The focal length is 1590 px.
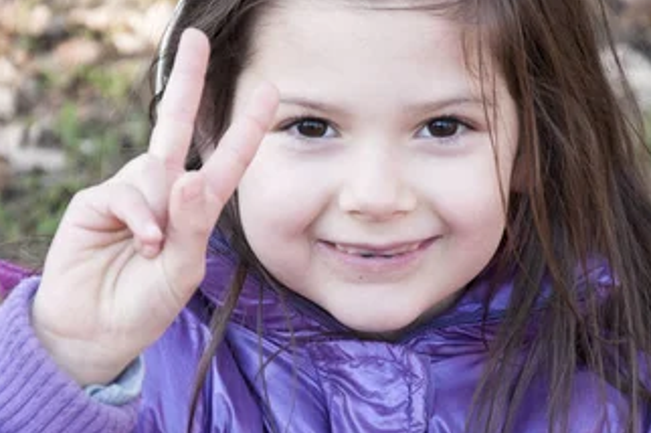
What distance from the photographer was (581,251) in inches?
90.1

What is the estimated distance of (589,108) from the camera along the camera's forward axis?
224 cm

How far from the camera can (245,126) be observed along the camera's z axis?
68.3 inches

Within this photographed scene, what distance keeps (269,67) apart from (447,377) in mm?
516

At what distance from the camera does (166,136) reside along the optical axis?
1.78m

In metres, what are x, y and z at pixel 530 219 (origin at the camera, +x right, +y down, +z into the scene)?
(0.30, 0.00, 2.29)

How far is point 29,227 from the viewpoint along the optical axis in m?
3.46

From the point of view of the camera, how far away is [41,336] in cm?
182

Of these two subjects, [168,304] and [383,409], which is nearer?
[168,304]

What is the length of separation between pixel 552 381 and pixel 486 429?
0.13 metres

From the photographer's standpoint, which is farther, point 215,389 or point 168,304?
point 215,389

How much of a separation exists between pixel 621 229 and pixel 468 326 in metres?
0.29

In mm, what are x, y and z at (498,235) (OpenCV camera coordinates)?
(227, 25, 2088)

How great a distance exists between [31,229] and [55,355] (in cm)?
168

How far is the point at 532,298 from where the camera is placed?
7.41ft

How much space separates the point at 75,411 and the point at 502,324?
704mm

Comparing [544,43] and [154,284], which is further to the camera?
[544,43]

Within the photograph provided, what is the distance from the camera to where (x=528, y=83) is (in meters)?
2.11

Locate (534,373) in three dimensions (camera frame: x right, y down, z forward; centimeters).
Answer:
(29, 22, 223)

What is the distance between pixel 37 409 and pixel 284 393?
50cm

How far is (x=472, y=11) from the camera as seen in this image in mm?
2018
